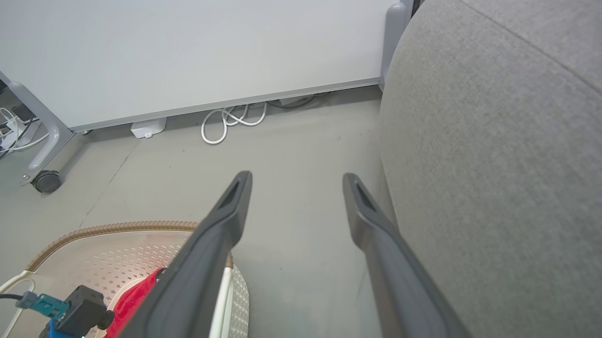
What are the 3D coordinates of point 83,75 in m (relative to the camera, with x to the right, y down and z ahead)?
(-0.532, -0.229, 0.541)

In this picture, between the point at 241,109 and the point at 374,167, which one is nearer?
the point at 374,167

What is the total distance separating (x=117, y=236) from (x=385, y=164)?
0.39m

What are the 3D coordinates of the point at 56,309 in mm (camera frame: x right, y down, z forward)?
(-221, 129, 193)

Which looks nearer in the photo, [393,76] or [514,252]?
[514,252]

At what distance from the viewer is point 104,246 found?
0.32 m

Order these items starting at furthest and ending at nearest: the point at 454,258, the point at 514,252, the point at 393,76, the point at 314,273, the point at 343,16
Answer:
the point at 343,16 → the point at 314,273 → the point at 393,76 → the point at 454,258 → the point at 514,252

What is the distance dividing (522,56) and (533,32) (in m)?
0.02

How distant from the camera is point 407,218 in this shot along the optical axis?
241 mm

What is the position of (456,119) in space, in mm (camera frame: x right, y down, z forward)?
(108, -33, 154)

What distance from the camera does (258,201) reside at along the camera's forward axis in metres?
0.48

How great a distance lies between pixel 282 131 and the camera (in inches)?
24.42

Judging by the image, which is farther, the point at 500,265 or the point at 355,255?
the point at 355,255

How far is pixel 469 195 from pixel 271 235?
350 mm

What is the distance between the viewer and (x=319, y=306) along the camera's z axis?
1.126 feet

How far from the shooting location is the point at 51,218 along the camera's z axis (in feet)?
1.77

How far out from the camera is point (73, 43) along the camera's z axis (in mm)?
484

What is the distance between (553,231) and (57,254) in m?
0.49

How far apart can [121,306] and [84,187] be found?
0.41m

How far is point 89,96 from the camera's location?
1.927 feet

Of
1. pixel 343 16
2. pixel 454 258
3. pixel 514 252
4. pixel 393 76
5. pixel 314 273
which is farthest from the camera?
pixel 343 16

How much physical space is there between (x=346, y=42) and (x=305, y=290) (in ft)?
1.67

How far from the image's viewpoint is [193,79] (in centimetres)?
56.5
